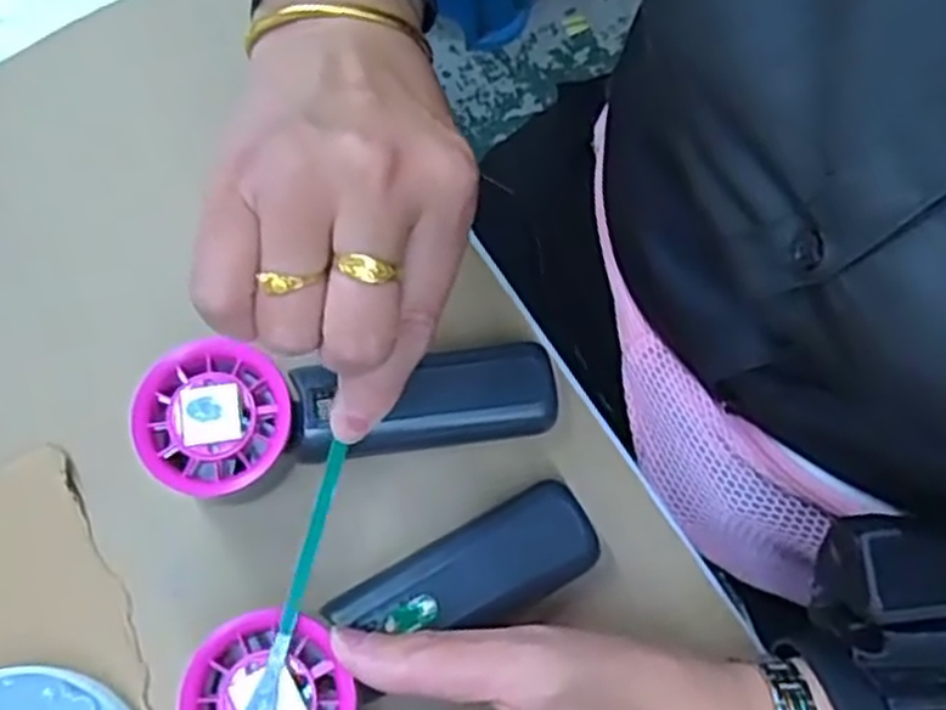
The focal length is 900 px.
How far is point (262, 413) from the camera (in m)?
0.327
